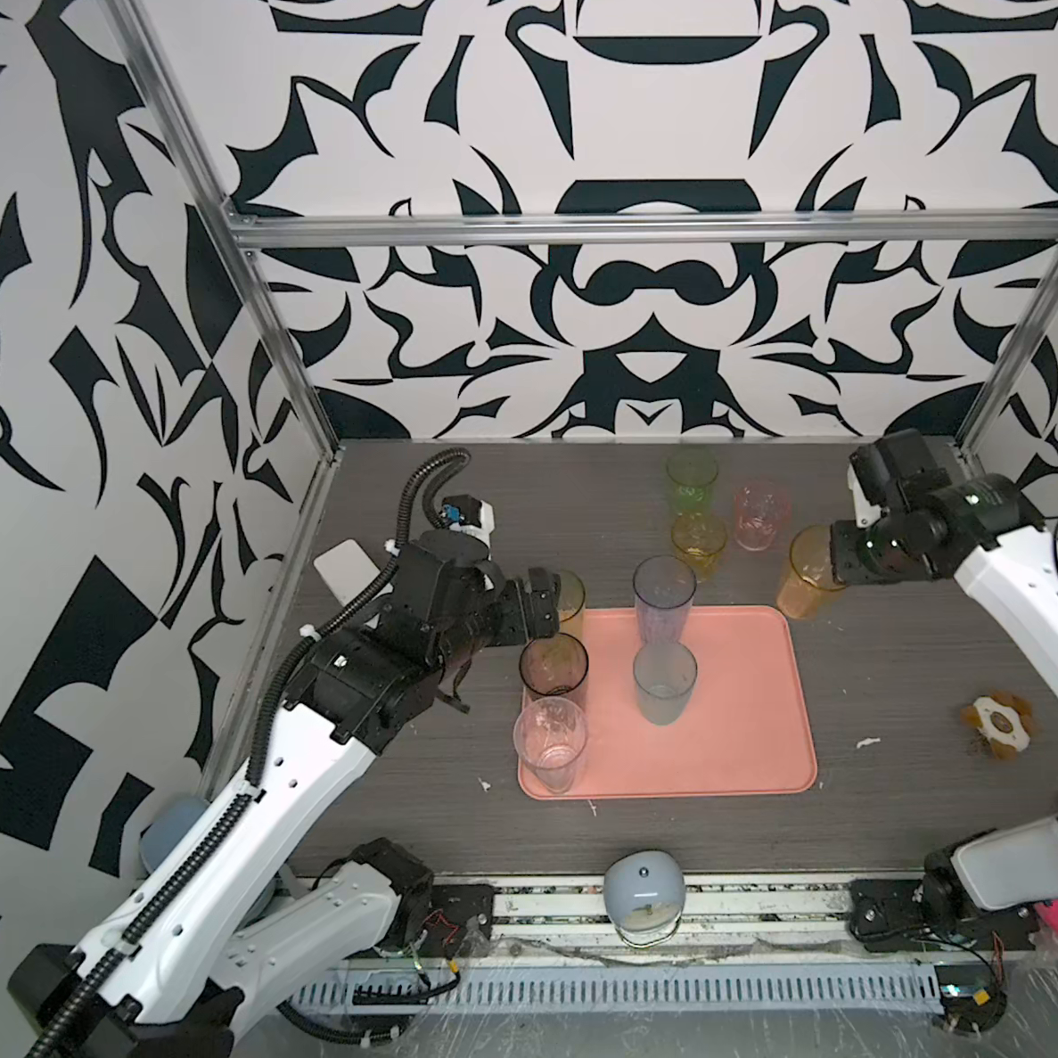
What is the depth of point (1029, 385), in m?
1.128
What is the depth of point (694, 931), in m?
0.748
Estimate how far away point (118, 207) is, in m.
0.763
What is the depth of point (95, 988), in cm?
36.9
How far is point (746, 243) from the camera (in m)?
1.015
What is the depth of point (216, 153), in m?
0.899
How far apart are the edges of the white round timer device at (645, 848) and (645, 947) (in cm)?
12.1
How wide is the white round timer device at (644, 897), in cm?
8.9
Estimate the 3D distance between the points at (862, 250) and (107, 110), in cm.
97.9
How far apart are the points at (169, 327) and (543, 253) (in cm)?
50.9
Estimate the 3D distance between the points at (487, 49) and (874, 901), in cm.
108.3
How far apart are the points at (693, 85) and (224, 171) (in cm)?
63.0
